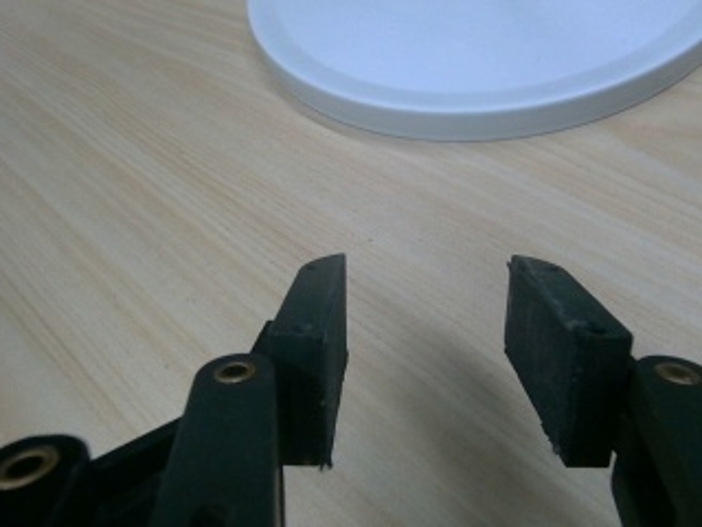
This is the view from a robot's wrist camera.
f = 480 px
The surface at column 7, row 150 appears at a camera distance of 21.5 centimeters.
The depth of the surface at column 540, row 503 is 10.2 centimeters.
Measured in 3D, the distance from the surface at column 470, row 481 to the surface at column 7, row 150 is 22.8 centimeters.
